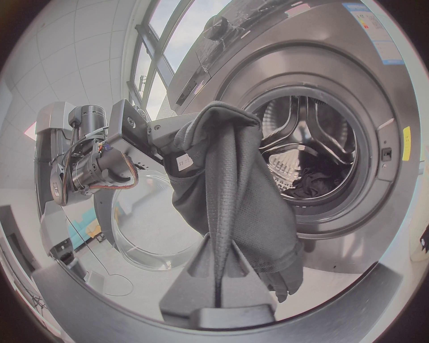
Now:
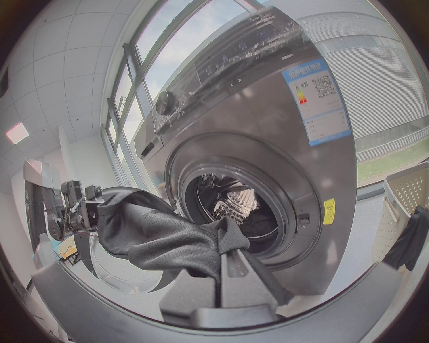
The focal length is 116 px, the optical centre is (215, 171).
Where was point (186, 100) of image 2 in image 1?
[248, 16]
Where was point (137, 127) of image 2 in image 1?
[160, 103]
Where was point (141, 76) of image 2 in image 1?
[160, 51]
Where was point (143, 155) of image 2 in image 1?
[179, 104]
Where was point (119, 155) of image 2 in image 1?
hidden
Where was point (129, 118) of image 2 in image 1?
[152, 96]
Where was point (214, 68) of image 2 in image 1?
out of view
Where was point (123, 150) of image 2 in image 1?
hidden
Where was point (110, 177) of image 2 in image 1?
hidden
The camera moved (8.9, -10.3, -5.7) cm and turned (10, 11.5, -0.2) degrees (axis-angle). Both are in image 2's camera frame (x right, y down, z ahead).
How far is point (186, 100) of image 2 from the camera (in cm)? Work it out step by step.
In image 1: (248, 16)
Lens distortion: too large to triangulate
Depth ~ 20.3 cm
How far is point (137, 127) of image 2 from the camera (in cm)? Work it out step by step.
In image 1: (160, 103)
Lens distortion: too large to triangulate
Depth ~ 162.5 cm
